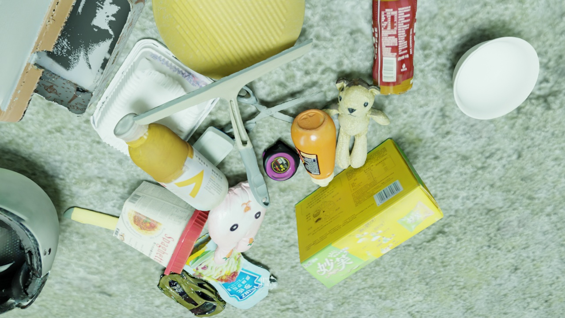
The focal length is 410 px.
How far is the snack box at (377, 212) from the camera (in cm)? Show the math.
Edges: (299, 260), (421, 178)
Real size: about 23.1 cm
Apparent size = sqrt((421 - 299)^2 + (260 - 178)^2) = 147 px
Depth = focal length * real size / apparent size = 410 * 23.1 / 147 = 64.4 cm
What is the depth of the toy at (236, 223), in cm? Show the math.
Edges: (246, 181), (217, 264)
Real size: about 14.7 cm
Apparent size = sqrt((246 - 217)^2 + (264 - 181)^2) = 88 px
Depth = focal length * real size / apparent size = 410 * 14.7 / 88 = 68.5 cm
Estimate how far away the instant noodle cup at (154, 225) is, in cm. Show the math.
Edges: (125, 201), (193, 246)
Real size: about 13.4 cm
Apparent size = sqrt((193 - 125)^2 + (246 - 201)^2) = 82 px
Depth = focal length * real size / apparent size = 410 * 13.4 / 82 = 67.0 cm
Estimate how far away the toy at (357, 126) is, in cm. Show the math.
Edges: (356, 78), (356, 168)
Real size: about 13.6 cm
Apparent size = 168 - 78 = 90 px
Depth = focal length * real size / apparent size = 410 * 13.6 / 90 = 62.0 cm
